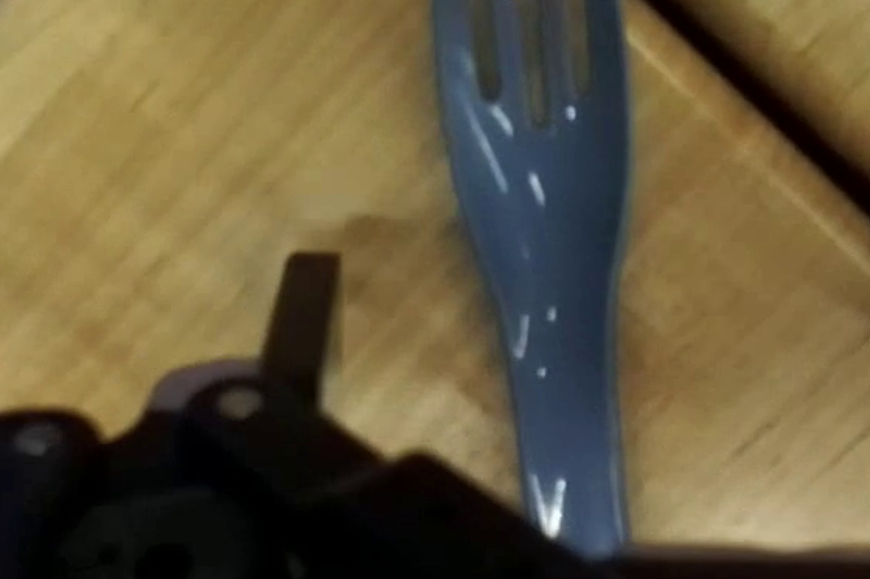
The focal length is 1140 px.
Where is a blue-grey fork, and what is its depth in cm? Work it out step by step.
Pixel: (547, 244)
Opposite edges: (467, 240), (624, 230)
Apparent size = sqrt((624 - 467)**2 + (240 - 230)**2) = 157 px
True size ~ 2.2 cm
Distance from the camera = focal length * true size / apparent size = 1140 * 2.2 / 157 = 16.0 cm
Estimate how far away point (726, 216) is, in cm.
16.4
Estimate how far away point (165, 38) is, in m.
0.173
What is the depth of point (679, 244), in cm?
16.5
